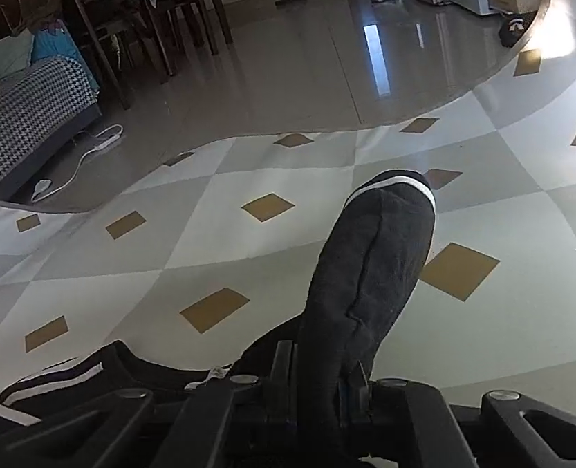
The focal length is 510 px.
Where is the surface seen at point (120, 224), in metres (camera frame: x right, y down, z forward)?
(-0.198, -0.011, 0.588)

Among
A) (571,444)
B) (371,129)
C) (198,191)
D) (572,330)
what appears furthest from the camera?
(371,129)

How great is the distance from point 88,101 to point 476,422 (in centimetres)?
226.0

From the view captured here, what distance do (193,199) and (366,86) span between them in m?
1.372

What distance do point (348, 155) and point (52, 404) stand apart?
0.463m

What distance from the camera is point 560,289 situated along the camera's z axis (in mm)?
283

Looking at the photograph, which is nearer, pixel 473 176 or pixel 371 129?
pixel 473 176

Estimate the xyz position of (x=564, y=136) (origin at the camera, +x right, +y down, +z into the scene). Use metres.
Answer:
(0.284, -0.101, 0.471)

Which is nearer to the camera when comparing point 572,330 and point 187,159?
point 572,330

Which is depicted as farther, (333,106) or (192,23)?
(192,23)

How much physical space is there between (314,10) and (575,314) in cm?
376.2

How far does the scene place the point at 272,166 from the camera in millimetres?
631

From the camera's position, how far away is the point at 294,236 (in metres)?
0.479

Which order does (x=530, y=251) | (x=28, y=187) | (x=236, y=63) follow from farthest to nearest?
1. (x=236, y=63)
2. (x=28, y=187)
3. (x=530, y=251)

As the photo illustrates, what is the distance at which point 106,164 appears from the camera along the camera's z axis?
170.3 centimetres

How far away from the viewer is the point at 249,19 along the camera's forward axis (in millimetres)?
3854

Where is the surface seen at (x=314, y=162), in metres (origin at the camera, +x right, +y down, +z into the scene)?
(0.032, -0.088, 0.633)

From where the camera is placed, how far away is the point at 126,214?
60.4cm

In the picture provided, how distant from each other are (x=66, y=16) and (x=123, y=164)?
96.1 centimetres

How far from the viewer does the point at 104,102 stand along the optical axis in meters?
2.336

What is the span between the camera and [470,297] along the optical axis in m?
0.304

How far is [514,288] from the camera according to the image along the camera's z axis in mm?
297

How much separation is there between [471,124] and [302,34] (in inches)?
100.70
